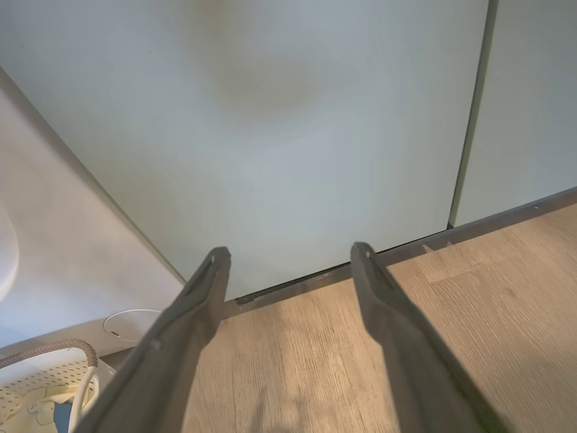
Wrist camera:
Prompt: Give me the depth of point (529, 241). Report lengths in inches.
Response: 20.5 inches or so.

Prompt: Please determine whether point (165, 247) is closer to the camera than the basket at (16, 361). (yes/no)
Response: Yes.

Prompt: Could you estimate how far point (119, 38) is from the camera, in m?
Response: Its depth is about 0.220 meters.

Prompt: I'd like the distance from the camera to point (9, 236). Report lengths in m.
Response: 0.323 meters or so.

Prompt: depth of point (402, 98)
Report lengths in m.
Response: Roughly 0.303 meters.

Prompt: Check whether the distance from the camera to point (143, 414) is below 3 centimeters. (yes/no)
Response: No.

